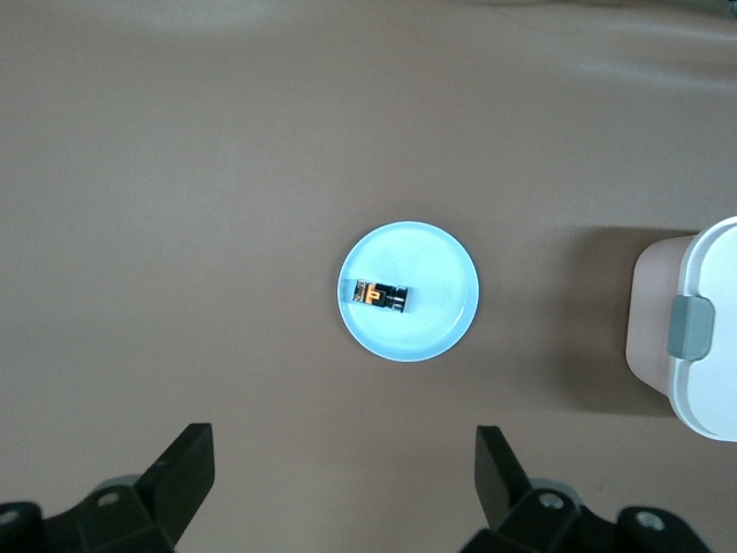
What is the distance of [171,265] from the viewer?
611 millimetres

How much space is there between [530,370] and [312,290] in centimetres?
32.1

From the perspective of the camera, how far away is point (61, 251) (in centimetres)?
61.1

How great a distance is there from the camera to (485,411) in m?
0.62

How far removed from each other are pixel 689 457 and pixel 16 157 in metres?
1.02

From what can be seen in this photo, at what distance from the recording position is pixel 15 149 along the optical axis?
601mm

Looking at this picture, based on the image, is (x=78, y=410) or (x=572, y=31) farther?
(x=78, y=410)

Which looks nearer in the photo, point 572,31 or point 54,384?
point 572,31

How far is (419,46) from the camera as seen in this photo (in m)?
0.59

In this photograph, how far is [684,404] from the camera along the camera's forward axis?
1.529ft

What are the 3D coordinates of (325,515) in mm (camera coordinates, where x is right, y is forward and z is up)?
(-67, 636, -336)

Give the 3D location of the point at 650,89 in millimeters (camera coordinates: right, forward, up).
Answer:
(370, 589, 256)

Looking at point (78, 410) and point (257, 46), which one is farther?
point (78, 410)

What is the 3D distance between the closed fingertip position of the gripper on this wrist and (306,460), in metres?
0.51

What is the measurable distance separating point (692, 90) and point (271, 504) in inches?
31.91

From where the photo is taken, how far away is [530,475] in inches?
24.76

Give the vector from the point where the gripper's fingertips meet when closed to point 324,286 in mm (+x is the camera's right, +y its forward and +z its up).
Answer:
(-55, 448, 56)

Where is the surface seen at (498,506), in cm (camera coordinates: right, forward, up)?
(3.5, 12.3, -6.2)

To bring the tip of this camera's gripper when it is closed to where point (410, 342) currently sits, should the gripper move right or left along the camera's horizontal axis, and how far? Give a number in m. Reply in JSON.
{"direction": "right", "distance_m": 0.063}

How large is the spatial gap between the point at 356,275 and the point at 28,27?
0.55m

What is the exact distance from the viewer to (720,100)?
23.22 inches

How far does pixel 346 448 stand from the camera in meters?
0.63

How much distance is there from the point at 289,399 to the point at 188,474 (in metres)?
0.51

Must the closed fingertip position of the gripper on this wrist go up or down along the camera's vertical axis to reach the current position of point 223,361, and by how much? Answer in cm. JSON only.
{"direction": "down", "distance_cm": 4.9}

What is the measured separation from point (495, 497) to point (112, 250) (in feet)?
2.08
